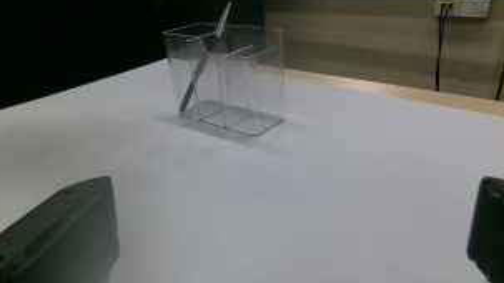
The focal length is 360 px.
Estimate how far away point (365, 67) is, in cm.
156.8
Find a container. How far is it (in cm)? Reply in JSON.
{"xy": [228, 77], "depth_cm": 36.3}
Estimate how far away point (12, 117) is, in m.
0.491
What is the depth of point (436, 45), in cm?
136.0
